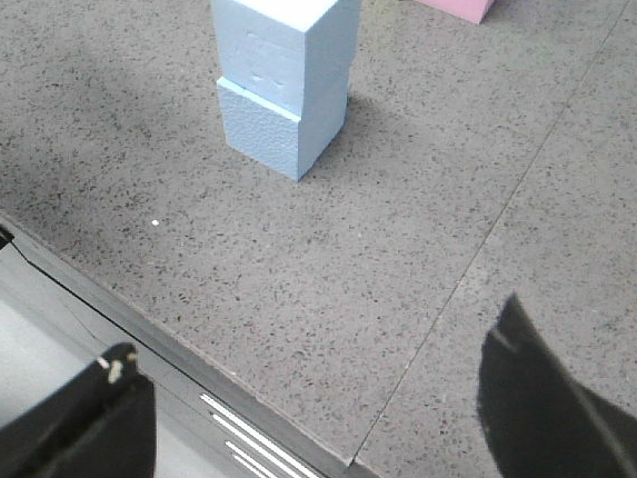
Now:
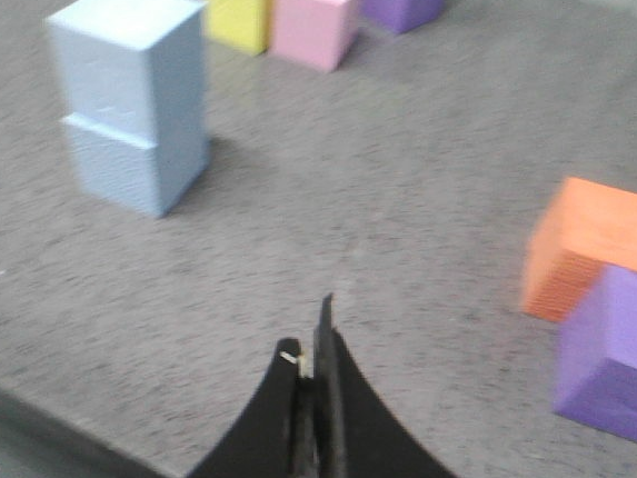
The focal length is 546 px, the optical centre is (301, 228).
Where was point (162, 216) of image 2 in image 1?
[300, 179]
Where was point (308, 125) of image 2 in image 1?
[451, 87]
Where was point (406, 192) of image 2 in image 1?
[551, 176]
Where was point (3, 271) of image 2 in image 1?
[160, 221]
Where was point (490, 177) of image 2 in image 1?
out of view
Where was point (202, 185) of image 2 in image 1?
[340, 148]
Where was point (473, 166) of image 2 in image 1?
[628, 150]
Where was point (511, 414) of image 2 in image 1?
out of view
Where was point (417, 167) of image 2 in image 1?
[566, 146]
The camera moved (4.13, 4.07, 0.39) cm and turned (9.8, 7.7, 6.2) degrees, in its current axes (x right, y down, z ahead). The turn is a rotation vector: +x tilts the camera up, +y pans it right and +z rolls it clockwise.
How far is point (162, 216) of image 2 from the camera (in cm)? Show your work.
Match in image 1: (300, 179)
Lens distortion: small
Without the rotation = (300, 179) rotated by (-9.8, -7.7, -6.2) degrees = (226, 277)
Disparity in x = 226 − 162 = 64 px
Pixels from centre = 226 − 301 = -75 px
Depth = (focal length × move right − pixels from centre × move ahead) / disparity = (546 × 4.13 − (-75) × 0.39) / 64 = (2254.98 − (-29.25)) / 64 = 2284.23 / 64 = 35.7 cm
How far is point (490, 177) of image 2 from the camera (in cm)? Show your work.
Match in image 1: out of view, so can't triangulate
Estimated depth ≈ 41.2 cm
